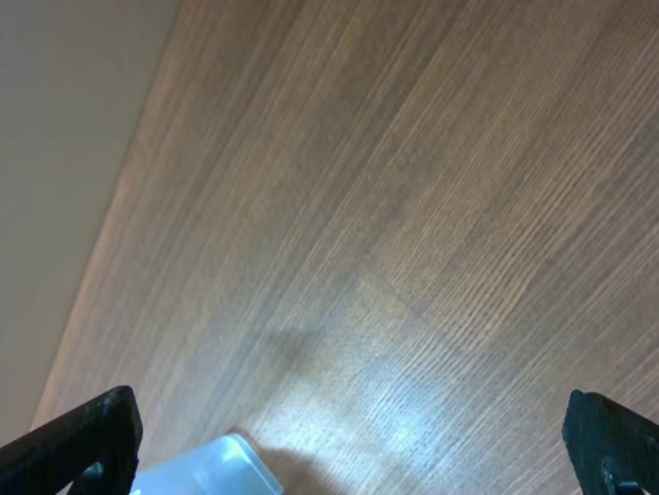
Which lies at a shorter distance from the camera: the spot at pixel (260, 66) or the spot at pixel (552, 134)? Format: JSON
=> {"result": "spot at pixel (552, 134)"}
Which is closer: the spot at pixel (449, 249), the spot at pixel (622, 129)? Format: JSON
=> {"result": "spot at pixel (622, 129)"}
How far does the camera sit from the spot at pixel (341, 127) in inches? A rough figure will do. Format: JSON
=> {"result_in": 13}
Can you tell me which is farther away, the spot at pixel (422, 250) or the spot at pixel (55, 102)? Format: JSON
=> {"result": "spot at pixel (55, 102)"}
